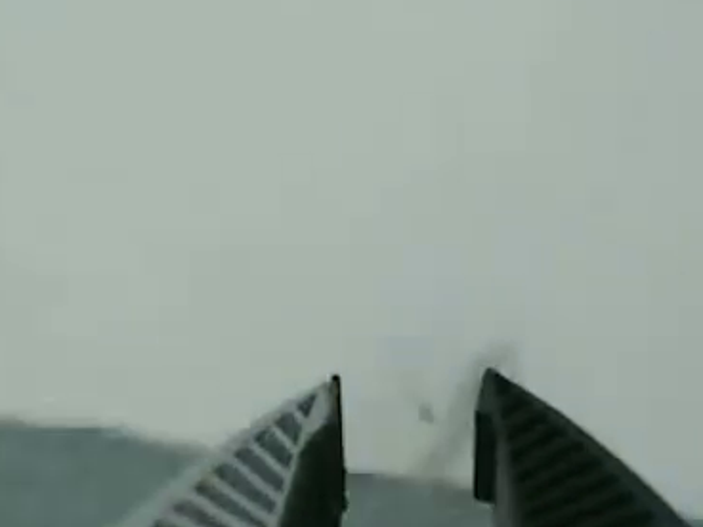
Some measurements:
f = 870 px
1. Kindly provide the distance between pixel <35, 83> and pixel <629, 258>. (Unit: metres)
0.310 m
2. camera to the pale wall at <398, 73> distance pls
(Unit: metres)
0.402 m
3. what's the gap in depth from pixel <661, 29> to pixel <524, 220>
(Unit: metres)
0.065 m
